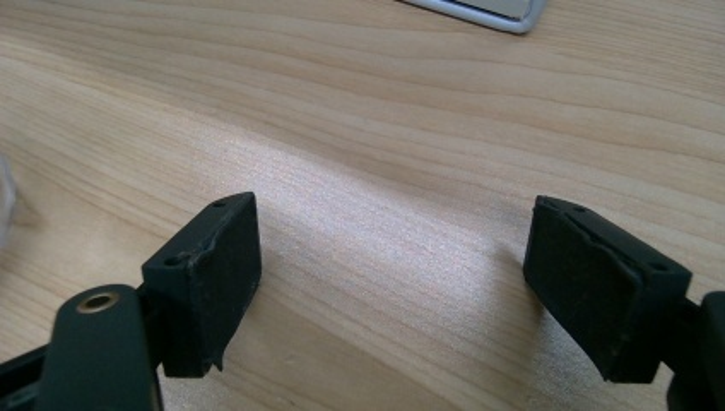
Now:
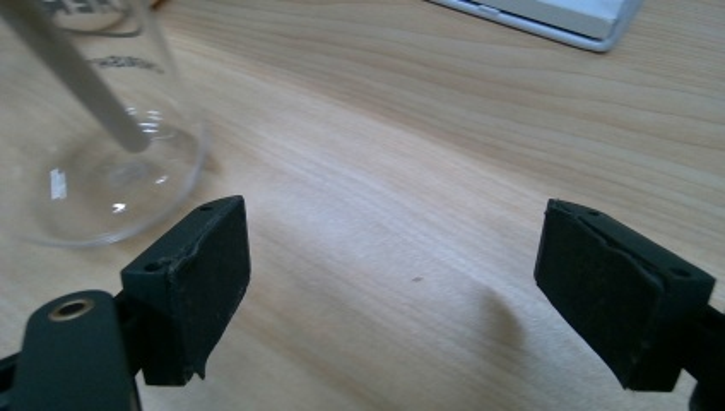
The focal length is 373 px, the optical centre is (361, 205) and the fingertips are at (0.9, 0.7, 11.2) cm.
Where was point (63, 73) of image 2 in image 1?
out of view
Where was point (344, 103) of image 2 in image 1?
[212, 119]
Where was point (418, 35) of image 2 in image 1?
[308, 22]
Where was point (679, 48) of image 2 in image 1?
[605, 25]
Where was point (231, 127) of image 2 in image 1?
[64, 164]
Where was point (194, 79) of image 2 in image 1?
[20, 98]
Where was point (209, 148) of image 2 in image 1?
[31, 196]
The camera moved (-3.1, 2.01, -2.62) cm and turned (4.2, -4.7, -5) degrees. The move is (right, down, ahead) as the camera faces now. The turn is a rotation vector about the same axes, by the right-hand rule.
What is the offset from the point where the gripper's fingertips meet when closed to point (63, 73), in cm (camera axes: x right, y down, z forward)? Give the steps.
Same point in image 1: out of view, so can't triangulate
Depth ≈ 10.5 cm
Right of the camera = (x − centre x) × depth ÷ focal length = (63 − 361) × 10.5 ÷ 373 = -8.4 cm
Down from the camera = (y − centre y) × depth ÷ focal length = (73 − 205) × 10.5 ÷ 373 = -3.7 cm
From the fingertips = (right, down, depth) − fingertips = (-8.4, -3.7, 10.5) − (0.9, 0.7, 11.2) = (-9.3, -4.4, -0.7) cm
Between the fingers? no
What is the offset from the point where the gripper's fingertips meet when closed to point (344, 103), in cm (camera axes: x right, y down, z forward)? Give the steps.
Same point in image 1: (212, 119)
Lens distortion: small
With the camera's turn undone = (212, 119) rotated by (-4.2, 4.7, 5) degrees = (255, 139)
Parallax in x = 255 − 344 = -89 px
Pixels from centre = 255 − 361 = -106 px
Depth = (focal length × move right − pixels from centre × move ahead) ÷ parallax = (373 × (-3.1) − (-106) × (-2.62)) ÷ (-89) = (-1156.3 − 277.72) ÷ (-89) = -1434.02 ÷ (-89) = 16.1 cm
Right of the camera = (x − centre x) × depth ÷ focal length = (344 − 361) × 16.1 ÷ 373 = -0.7 cm
Down from the camera = (y − centre y) × depth ÷ focal length = (103 − 205) × 16.1 ÷ 373 = -4.4 cm
From the fingertips = (right, down, depth) − fingertips = (-0.7, -4.4, 16.1) − (0.9, 0.7, 11.2) = (-1.6, -5.1, 4.9) cm
Between the fingers? no
